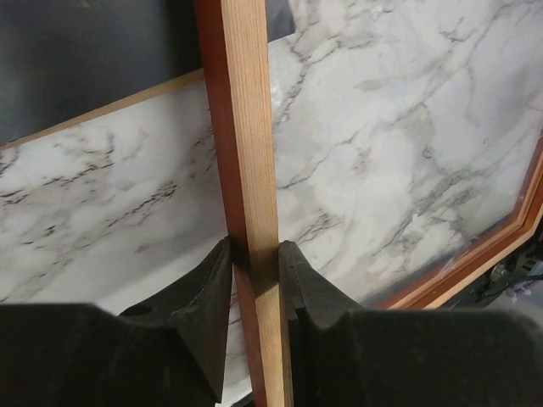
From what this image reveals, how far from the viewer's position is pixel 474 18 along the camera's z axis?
191 millimetres

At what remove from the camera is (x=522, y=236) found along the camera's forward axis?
34.2 cm

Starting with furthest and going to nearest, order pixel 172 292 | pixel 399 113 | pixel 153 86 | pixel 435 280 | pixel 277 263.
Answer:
pixel 435 280, pixel 399 113, pixel 277 263, pixel 153 86, pixel 172 292

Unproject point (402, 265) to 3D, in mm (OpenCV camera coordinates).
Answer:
(105, 47, 269)

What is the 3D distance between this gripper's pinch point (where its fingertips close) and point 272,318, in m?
0.033

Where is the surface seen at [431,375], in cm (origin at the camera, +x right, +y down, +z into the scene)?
(1.4, 1.5, 3.0)

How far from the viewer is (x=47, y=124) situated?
0.105 metres

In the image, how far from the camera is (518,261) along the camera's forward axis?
1.272 ft

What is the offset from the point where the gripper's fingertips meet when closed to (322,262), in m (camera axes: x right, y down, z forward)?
(0.038, 0.016, 0.064)

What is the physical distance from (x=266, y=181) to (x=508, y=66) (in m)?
0.218

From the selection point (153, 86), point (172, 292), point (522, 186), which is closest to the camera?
point (172, 292)

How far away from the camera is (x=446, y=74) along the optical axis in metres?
0.199

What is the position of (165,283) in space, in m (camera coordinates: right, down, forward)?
(-0.052, 0.036, 0.159)

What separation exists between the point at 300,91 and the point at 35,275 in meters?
0.134

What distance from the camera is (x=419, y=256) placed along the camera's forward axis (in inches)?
10.91

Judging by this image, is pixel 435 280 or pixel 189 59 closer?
pixel 189 59

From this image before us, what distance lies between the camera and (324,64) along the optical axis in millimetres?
153

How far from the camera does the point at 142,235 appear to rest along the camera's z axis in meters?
0.142

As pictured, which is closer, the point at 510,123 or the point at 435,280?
the point at 510,123

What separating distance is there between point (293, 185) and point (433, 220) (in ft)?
0.496

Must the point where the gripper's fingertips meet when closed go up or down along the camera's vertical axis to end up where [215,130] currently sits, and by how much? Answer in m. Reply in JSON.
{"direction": "up", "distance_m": 0.048}

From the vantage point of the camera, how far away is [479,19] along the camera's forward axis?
19.3cm

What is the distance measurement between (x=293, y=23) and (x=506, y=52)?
6.86 inches

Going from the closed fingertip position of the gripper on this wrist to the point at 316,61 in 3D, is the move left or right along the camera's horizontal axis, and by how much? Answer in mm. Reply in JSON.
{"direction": "right", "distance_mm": 25}

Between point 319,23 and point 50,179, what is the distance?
124 millimetres

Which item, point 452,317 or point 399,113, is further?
point 399,113

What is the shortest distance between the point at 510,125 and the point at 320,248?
0.195 metres
